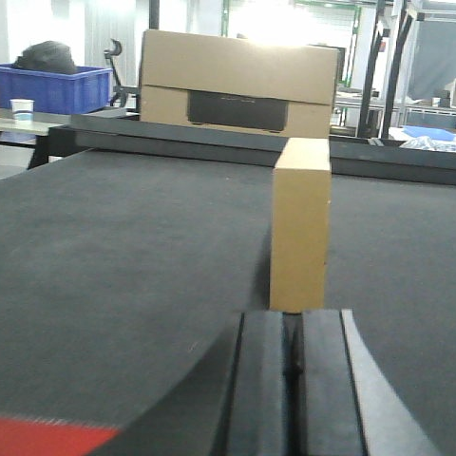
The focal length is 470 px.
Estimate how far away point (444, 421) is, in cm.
34.4
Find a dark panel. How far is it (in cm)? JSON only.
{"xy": [237, 111], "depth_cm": 111.7}
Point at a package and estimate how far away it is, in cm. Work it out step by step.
Position in the image: (300, 229)
Opposite edges: (272, 224), (328, 226)
Span in pixels = sqrt((328 - 272)^2 + (226 - 224)^2) = 56 px
Actual span ≈ 5.0 cm
Depth = focal length * actual span / span in pixels = 470 * 5.0 / 56 = 42.0 cm
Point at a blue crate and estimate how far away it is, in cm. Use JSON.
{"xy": [56, 85], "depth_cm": 176.5}
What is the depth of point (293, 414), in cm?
8.3
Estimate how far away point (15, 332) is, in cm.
39.9
